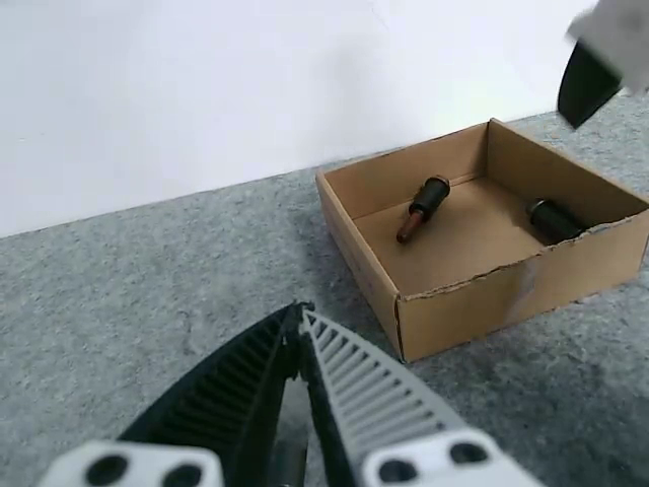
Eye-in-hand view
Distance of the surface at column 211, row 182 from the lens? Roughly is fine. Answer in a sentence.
In this image, the depth of the surface at column 211, row 182 is roughly 461 mm.
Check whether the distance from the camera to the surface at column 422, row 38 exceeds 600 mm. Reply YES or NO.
NO
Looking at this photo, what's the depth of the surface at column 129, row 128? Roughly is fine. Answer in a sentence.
The surface at column 129, row 128 lies at roughly 423 mm from the camera.
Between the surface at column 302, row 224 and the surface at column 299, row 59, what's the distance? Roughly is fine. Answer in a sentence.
distance from the surface at column 302, row 224 to the surface at column 299, row 59 is roughly 149 mm
